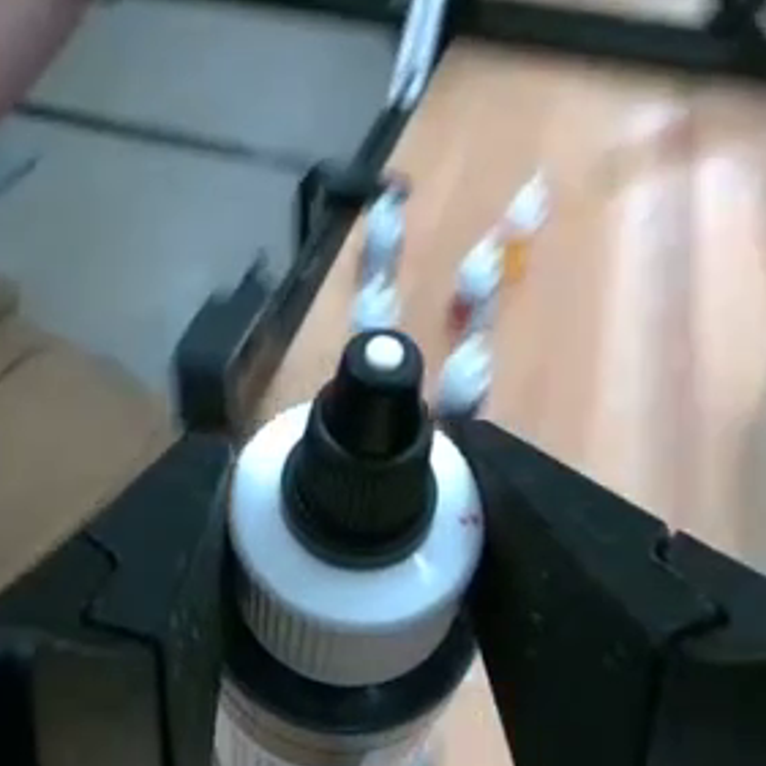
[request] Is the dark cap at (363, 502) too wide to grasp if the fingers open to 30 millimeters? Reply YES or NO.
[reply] NO.
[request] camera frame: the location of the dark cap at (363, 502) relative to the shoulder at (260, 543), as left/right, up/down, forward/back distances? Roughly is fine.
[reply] Right: 10 millimeters, up: 5 millimeters, back: 5 millimeters.
